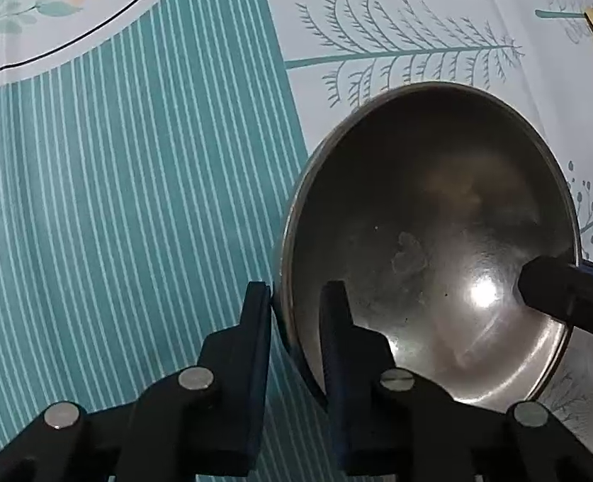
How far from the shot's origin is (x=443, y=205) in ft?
0.484

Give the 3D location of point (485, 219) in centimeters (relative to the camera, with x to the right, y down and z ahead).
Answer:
(6.9, -0.6, 14.9)

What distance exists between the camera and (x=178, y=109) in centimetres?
15.1

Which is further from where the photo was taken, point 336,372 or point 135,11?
point 135,11

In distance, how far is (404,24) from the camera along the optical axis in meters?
0.185

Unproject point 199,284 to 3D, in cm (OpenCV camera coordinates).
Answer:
(-3.4, 1.6, 15.0)

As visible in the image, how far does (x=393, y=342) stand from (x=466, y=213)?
0.173 ft

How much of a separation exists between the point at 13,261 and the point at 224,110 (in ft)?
0.316

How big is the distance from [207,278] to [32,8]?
130 millimetres

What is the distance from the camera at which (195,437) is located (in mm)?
73

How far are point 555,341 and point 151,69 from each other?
17.8 cm

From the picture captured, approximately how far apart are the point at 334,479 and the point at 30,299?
0.136m

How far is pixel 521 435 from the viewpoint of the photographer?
0.217ft

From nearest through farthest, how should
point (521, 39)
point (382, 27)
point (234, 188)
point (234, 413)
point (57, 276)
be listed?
point (234, 413)
point (57, 276)
point (234, 188)
point (382, 27)
point (521, 39)

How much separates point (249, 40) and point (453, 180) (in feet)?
0.317

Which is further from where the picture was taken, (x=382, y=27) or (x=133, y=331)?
(x=382, y=27)

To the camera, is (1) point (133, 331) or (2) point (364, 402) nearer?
(2) point (364, 402)

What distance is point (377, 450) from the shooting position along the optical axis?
72 millimetres

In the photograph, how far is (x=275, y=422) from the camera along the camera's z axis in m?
0.156

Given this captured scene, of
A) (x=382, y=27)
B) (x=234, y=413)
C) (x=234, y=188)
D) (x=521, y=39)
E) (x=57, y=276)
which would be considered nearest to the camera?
(x=234, y=413)

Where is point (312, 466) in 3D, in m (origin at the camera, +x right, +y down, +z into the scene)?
(0.007, 0.091, 0.159)

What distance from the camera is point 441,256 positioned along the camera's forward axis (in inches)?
5.89

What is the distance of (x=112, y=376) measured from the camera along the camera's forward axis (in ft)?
0.455
